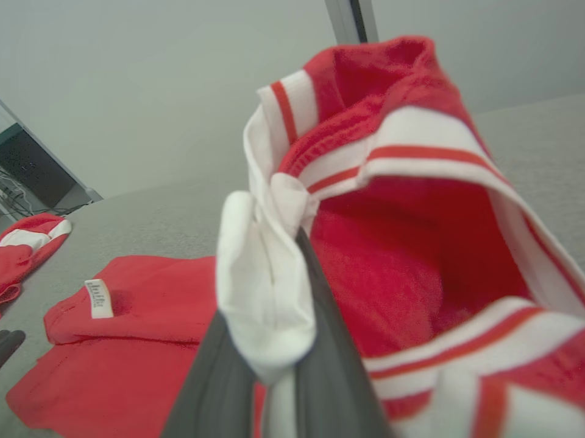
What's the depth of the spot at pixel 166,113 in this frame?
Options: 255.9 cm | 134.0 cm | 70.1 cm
70.1 cm
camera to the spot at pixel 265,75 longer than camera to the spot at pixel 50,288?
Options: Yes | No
Yes
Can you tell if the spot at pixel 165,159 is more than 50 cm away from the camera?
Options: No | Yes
Yes
